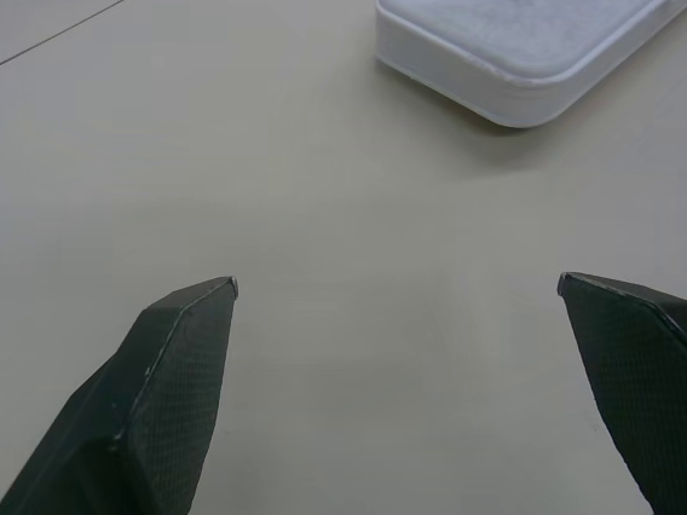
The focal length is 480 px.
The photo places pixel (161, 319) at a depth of 7.1 centimetres.
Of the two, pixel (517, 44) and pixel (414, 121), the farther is pixel (414, 121).
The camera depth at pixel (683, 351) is 6.5 centimetres.
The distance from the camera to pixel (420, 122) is 18.2 centimetres.
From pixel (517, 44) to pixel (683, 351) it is 12.1 centimetres.
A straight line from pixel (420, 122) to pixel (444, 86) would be 1.6 centimetres long.
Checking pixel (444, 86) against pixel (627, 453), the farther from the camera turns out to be pixel (444, 86).
